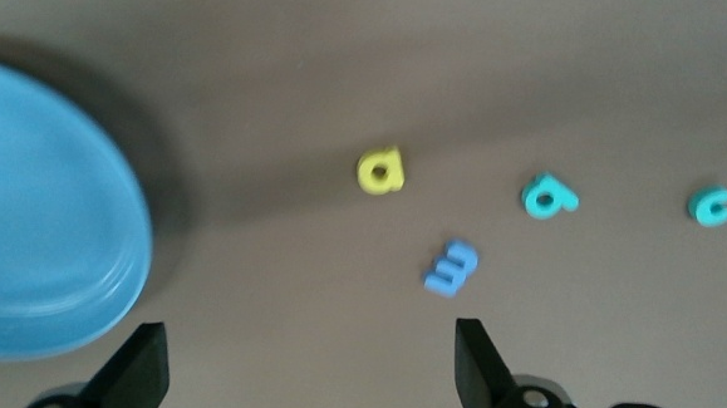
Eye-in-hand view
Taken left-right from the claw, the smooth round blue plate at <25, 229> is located 182 mm left.
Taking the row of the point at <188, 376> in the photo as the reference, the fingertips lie above it.
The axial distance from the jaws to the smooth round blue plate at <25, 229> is 127 mm.
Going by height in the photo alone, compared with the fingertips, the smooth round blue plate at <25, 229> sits higher.
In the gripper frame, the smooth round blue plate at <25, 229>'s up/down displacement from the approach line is 1 mm up.
